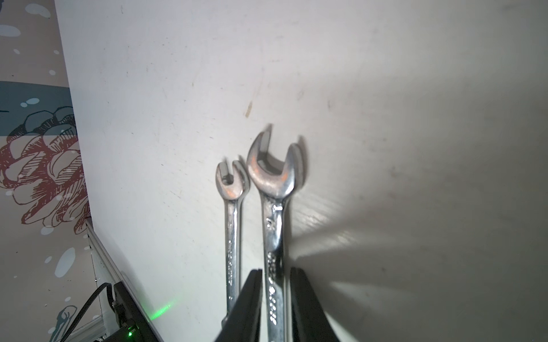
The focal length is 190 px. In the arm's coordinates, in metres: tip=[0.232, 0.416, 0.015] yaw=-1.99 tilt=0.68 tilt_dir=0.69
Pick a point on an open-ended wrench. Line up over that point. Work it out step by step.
Open-ended wrench: pixel (276, 187)
Going straight down, the gripper lands at: (274, 279)
Gap right in the image ≈ 0.004 m
Gap up in the image ≈ 0.045 m
Image right, in the arm's axes = (cos(yaw), sin(yaw)) = (cos(-1.99), sin(-1.99)) = (-0.407, -0.913)
Image up, in the arm's axes = (-sin(yaw), cos(yaw)) = (0.913, -0.407)
Move = gap right * image right + gap up * image up = 0.004 * (-0.407, -0.913) + 0.045 * (0.913, -0.407) = (0.039, -0.022) m
Goal = tip + move = (0.232, 0.416) + (0.039, -0.022) = (0.271, 0.394) m
Distance to move = sqrt(0.039^2 + (-0.022)^2) = 0.045 m
Already lined up (within 0.02 m)? 0.045 >= 0.02, so no
